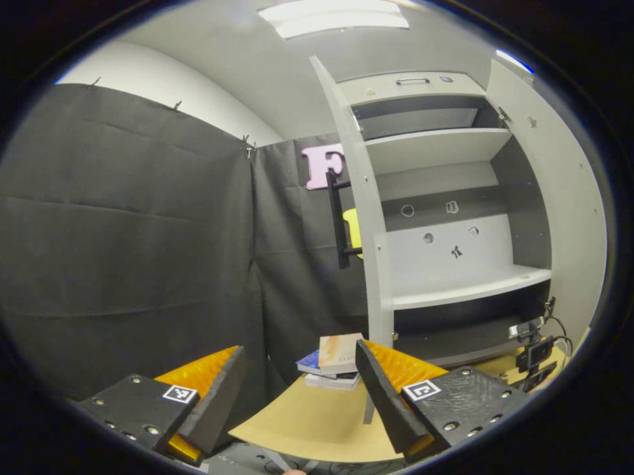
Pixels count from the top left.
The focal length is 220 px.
Pixel (271, 163) nearer to the lens than pixel (206, 197)?
No.

Check which of pixel (255, 90) and pixel (279, 339) is farther from the camera.
Pixel (255, 90).

Distance between pixel (255, 90) and pixel (172, 265) please
Approx. 242.1cm.

What is the depth value of pixel (172, 265)?
Approx. 69.8cm.

Pixel (259, 98) — depth?
Approx. 202.2cm.

How far into the scene is pixel (322, 180), counting from the camera?
Approx. 115.0cm.

